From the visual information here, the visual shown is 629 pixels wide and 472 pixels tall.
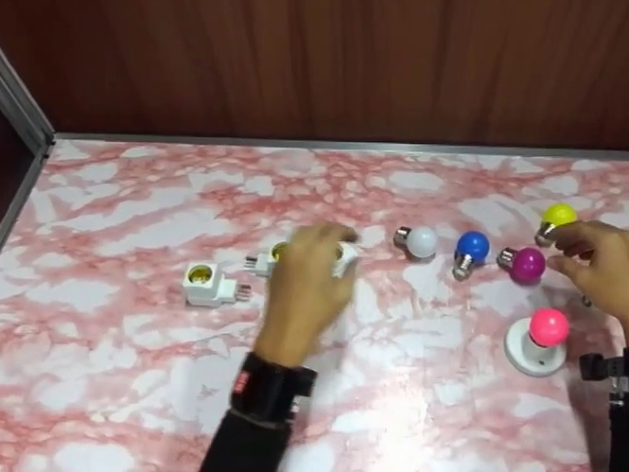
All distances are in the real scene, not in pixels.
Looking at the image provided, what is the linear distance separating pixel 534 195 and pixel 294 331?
0.477 metres

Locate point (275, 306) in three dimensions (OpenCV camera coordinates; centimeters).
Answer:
(-3.6, 6.9, 48.5)

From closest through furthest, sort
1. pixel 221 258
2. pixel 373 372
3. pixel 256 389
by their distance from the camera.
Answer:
1. pixel 256 389
2. pixel 373 372
3. pixel 221 258

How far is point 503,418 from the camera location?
1.773ft

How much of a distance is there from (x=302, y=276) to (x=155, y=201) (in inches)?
14.97

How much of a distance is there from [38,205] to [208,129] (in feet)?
0.894

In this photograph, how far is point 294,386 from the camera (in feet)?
1.484

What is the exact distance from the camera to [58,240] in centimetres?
74.5

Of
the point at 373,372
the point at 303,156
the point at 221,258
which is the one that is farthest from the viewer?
the point at 303,156

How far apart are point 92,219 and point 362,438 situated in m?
0.494

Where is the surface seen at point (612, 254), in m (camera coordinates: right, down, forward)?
(0.306, 0.018, 0.477)

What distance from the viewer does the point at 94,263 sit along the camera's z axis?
0.717 m

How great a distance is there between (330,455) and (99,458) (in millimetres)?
249

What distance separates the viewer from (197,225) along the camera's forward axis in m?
0.741

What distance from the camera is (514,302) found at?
24.89 inches

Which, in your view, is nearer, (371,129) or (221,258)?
(221,258)

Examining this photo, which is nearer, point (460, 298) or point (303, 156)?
point (460, 298)

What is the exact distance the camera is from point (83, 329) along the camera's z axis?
65.7 centimetres

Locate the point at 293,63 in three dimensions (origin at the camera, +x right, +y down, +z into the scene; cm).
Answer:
(-2.7, -25.2, 76.6)

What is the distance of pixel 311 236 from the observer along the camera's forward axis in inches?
19.74

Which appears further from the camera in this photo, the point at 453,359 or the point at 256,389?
the point at 453,359

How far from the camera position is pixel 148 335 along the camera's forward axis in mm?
641

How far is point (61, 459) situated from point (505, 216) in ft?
2.083
